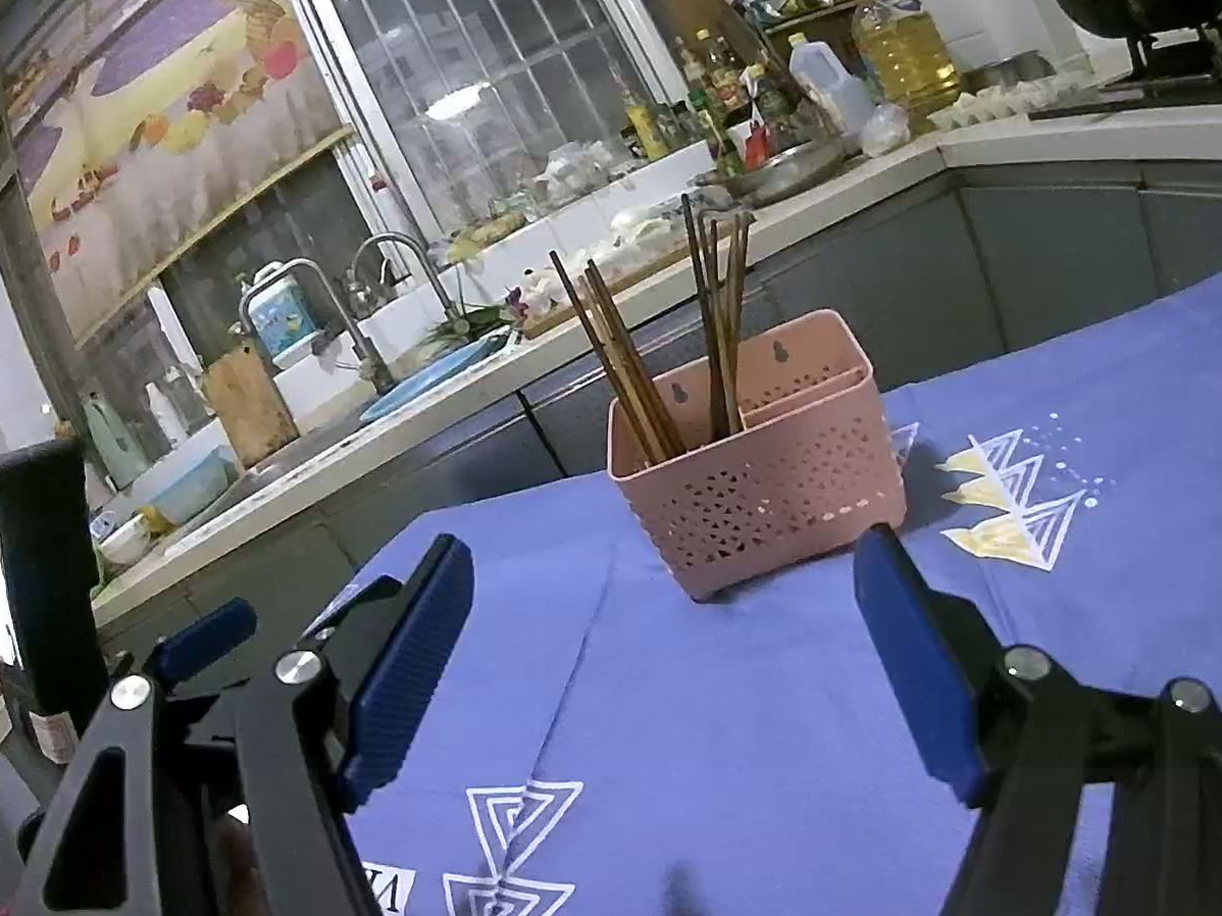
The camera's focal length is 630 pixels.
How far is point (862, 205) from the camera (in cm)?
88.8
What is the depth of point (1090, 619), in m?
0.233
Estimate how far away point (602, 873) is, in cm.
23.2
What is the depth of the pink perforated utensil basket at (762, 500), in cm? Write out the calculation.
True span ≈ 15.6 cm
Opposite edges: (630, 504), (883, 409)
Span in pixels = √((883 − 630)² + (504 − 409)²) = 270 px
Depth = focal length × true span ÷ span in pixels = 630 × 15.6 ÷ 270 = 36.4 cm
